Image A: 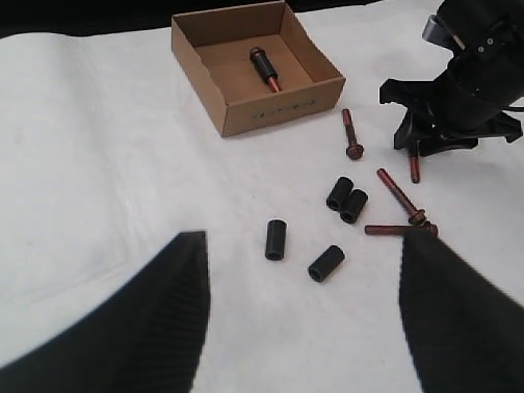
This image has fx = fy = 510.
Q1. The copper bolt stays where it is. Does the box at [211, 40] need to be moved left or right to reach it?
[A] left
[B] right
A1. [B] right

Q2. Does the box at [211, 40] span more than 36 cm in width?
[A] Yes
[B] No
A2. [B] No

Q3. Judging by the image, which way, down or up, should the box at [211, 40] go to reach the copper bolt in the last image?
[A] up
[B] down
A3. [B] down

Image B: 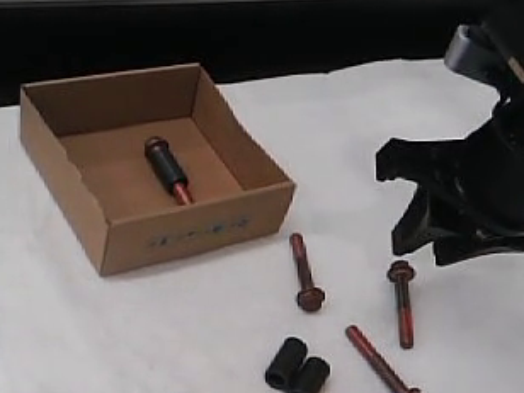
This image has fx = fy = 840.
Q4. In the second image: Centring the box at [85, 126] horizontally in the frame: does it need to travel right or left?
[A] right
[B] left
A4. [A] right

